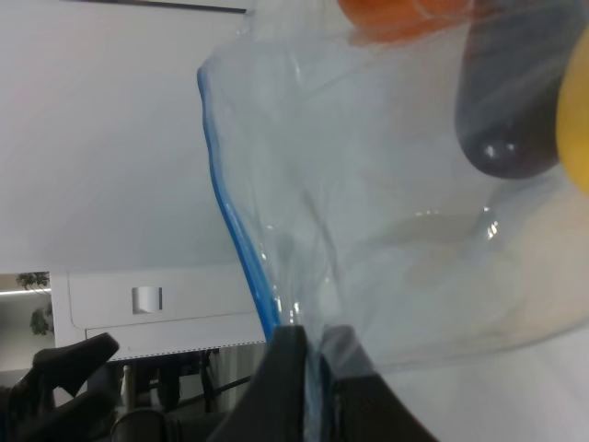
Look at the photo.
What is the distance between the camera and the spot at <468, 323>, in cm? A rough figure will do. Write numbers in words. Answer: Thirty centimetres.
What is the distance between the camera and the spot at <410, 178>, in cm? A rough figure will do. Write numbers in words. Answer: Thirty-three centimetres.
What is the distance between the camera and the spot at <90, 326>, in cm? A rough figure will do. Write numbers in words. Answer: One hundred forty-five centimetres.
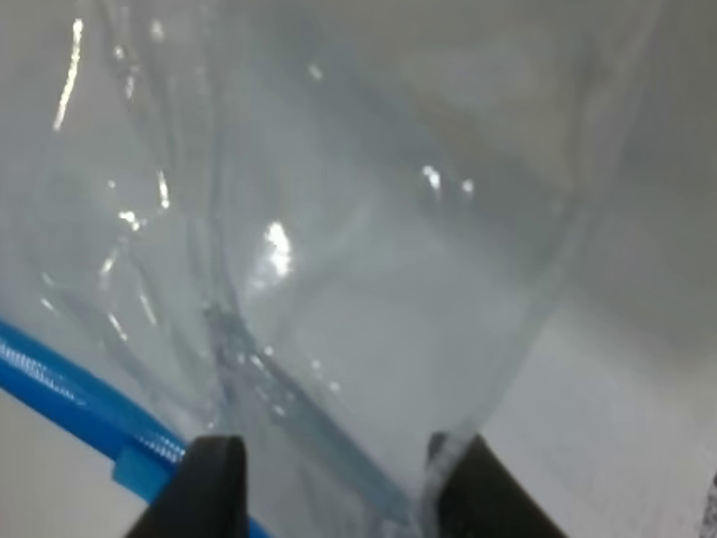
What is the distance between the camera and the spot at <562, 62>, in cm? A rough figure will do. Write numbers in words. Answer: Thirteen centimetres.
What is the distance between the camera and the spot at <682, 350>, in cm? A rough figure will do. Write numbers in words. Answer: Twelve centimetres.
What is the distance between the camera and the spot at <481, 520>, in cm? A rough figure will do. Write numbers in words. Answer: Ten centimetres.
